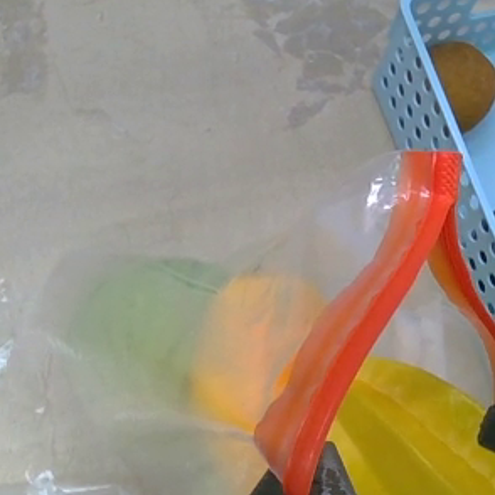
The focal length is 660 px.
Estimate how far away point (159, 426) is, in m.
0.370
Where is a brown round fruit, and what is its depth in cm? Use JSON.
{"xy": [465, 71], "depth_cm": 41.9}
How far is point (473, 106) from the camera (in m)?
0.424
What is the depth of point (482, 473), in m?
0.204
